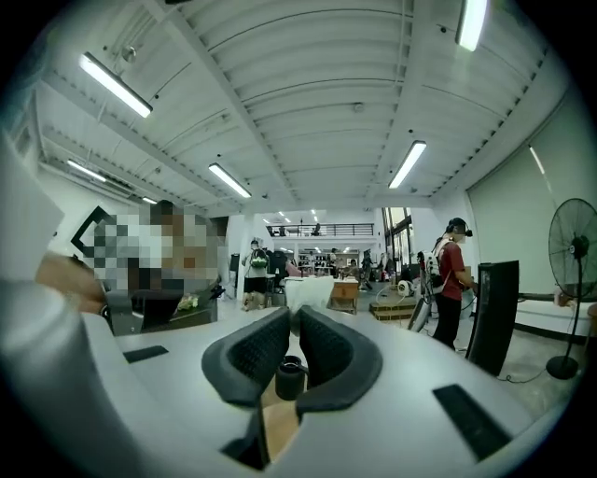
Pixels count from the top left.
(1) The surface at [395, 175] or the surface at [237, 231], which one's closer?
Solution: the surface at [395, 175]
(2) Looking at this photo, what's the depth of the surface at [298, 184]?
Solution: about 3.1 metres
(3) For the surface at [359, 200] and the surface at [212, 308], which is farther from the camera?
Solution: the surface at [359, 200]
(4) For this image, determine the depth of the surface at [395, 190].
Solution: about 2.9 metres
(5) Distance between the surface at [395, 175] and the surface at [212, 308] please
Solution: about 3.0 metres
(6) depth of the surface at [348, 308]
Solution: about 2.8 metres
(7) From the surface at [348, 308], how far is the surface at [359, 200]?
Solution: about 2.7 metres
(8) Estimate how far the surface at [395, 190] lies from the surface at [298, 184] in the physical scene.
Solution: about 2.4 metres
